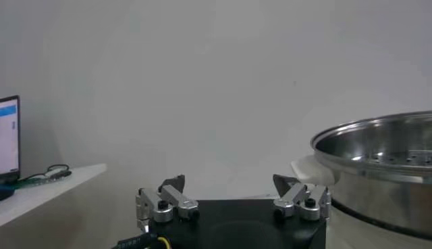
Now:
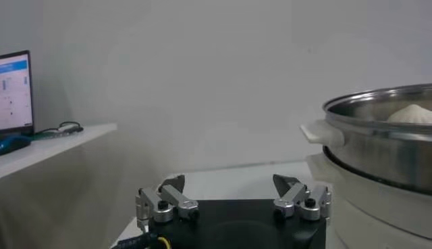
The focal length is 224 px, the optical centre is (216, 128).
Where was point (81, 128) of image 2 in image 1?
[69, 172]
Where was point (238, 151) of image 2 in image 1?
[233, 185]
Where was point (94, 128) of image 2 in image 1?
[84, 169]
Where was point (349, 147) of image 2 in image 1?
[341, 186]
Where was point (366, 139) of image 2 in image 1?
[356, 179]
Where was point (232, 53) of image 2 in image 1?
[220, 88]
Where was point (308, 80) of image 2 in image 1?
[296, 110]
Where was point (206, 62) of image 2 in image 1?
[195, 98]
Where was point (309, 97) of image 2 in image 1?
[299, 126]
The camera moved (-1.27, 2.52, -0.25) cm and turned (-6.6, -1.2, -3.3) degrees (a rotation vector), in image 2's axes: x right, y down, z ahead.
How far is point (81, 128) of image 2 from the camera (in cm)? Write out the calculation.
Same point in image 1: (69, 172)
Lens distortion: small
With the camera's turn undone = (69, 172) rotated by (6.6, 1.2, 3.3) degrees = (76, 137)
Parallax in y = 137 - 128 = 9 px, too small to triangulate
Depth ≈ 60.2 cm
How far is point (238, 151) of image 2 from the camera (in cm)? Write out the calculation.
Same point in image 1: (233, 185)
Lens distortion: small
With the camera's turn undone = (233, 185) rotated by (6.6, 1.2, 3.3) degrees = (235, 159)
Parallax in y = 159 - 151 = 8 px, too small to triangulate
Depth ≈ 71.7 cm
